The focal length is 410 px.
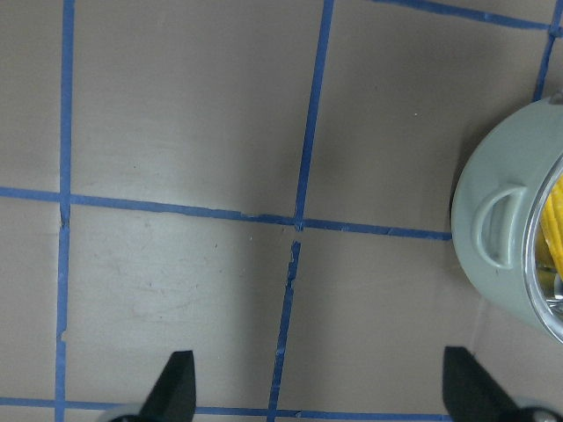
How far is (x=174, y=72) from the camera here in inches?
15.57

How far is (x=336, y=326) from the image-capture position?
18.55 inches

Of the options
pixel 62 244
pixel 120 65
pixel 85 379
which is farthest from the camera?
pixel 85 379

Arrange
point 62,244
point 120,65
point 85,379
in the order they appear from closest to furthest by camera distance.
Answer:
point 120,65 → point 62,244 → point 85,379

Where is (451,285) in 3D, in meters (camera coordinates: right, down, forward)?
(0.196, 0.085, 0.478)

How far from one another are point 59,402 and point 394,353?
38.6 centimetres

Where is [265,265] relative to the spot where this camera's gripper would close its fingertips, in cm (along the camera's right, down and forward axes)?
(-3.3, 0.1, 28.6)

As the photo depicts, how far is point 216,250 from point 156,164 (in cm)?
10.8

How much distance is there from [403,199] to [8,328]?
444 mm

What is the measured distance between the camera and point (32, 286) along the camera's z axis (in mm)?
422

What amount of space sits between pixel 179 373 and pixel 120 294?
339 millimetres

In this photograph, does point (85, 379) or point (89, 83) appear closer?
point (89, 83)

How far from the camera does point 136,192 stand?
1.360 ft

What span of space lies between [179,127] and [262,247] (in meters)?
0.151

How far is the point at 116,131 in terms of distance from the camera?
400 millimetres

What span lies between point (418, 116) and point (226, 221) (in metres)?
0.231

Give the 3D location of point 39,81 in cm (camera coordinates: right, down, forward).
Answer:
(-23.1, -12.4, 38.3)

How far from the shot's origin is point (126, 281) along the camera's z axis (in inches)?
17.01

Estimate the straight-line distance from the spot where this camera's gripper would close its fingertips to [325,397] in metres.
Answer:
0.370

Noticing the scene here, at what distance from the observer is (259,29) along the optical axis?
39.7cm

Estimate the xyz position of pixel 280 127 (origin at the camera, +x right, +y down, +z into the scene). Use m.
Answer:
(-0.004, -0.087, 0.418)

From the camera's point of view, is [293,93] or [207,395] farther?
[207,395]

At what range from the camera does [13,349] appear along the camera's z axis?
433mm

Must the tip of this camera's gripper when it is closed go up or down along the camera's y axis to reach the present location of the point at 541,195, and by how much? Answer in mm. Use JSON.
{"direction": "up", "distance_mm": 71}

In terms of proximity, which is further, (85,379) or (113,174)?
(85,379)

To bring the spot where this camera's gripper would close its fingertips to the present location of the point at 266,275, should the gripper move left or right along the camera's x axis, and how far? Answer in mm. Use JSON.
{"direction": "left", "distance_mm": 31}

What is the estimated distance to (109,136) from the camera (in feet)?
1.315
